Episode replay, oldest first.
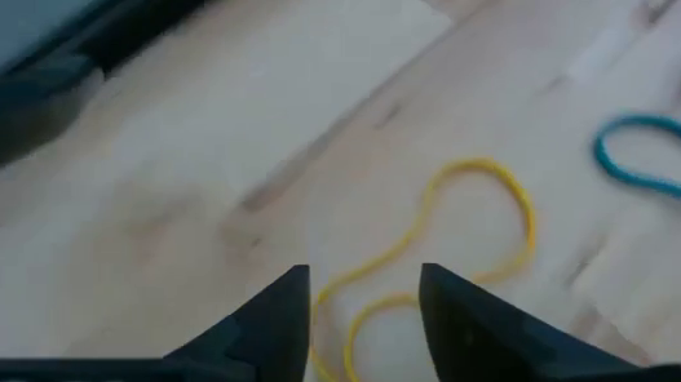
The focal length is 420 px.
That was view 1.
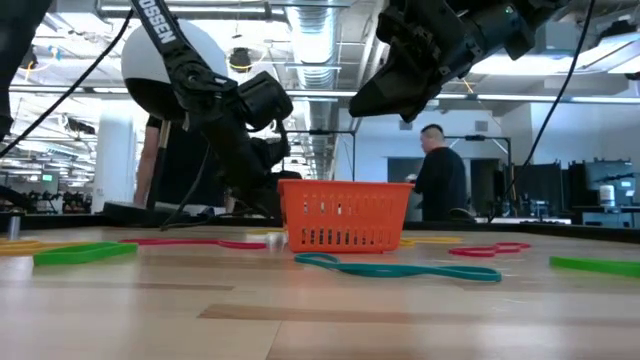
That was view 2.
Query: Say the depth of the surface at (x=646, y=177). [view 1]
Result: 13.1 cm
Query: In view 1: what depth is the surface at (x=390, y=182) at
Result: 14.5 cm
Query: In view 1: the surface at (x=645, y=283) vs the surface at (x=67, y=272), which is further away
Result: The surface at (x=67, y=272)
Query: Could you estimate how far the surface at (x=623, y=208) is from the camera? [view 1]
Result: 13.0 cm
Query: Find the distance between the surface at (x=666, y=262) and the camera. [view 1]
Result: 12.1 cm
